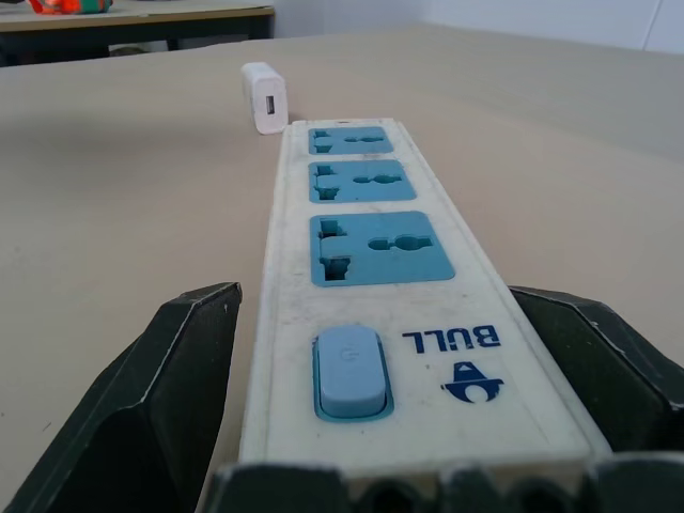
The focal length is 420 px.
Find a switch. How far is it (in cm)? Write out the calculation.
Pixel: (353, 382)
Endpoints: (319, 374), (384, 369)
Size in pixels = √((384 - 319)² + (374 - 369)²) = 65 px
True size ≈ 1.1 cm
Distance = focal length · true size / size in pixels = 420 · 1.1 / 65 = 7.1 cm
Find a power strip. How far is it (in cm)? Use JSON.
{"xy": [400, 362], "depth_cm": 7.6}
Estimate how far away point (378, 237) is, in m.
0.108
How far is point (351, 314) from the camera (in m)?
0.085
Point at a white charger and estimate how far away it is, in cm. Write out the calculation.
Pixel: (262, 82)
Endpoints: (260, 62), (270, 133)
Size in pixels = √((270 - 260)² + (133 - 62)²) = 72 px
True size ≈ 5.1 cm
Distance = focal length · true size / size in pixels = 420 · 5.1 / 72 = 29.8 cm
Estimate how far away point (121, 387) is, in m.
0.060
